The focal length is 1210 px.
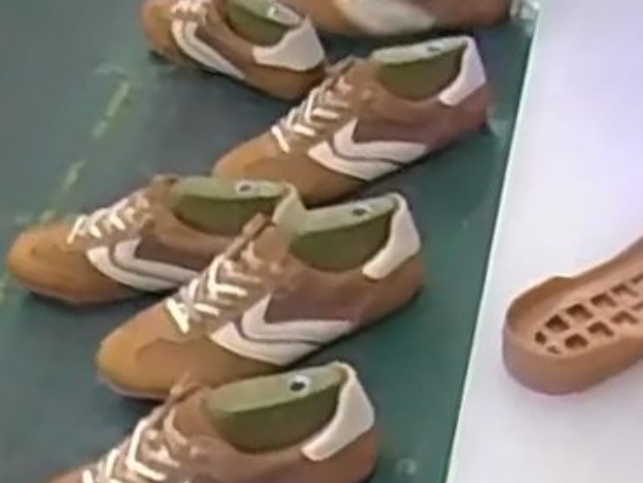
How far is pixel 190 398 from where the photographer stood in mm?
800

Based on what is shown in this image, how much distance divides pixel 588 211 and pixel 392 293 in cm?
37.6

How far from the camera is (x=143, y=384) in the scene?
2.964ft

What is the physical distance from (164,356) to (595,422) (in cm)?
31.7

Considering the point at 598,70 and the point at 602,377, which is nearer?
the point at 602,377

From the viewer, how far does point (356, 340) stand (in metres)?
0.908

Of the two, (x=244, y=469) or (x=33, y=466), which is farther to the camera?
(x=33, y=466)

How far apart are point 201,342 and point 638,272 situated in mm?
323

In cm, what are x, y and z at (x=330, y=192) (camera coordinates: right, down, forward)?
(0.8, -4.4, 108.9)

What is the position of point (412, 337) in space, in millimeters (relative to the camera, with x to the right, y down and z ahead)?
(69, 73, 920)

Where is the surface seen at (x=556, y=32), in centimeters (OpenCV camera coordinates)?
(22.7, -20.1, 117.2)

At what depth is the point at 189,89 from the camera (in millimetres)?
1281

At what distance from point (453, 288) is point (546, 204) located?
28.4cm

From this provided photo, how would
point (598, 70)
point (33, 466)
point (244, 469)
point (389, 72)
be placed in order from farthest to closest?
point (598, 70), point (389, 72), point (33, 466), point (244, 469)

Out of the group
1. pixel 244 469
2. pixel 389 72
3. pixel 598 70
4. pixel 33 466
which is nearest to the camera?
pixel 244 469

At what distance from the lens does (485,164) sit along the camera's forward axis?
42.27 inches

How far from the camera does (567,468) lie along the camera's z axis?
29.63 inches

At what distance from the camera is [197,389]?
2.661 feet

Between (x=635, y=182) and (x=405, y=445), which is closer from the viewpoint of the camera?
(x=405, y=445)

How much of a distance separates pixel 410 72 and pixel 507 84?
0.359 ft

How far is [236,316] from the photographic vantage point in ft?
2.997

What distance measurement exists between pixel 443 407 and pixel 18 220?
47.9 centimetres

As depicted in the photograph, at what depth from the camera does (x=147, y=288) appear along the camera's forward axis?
101.0 cm
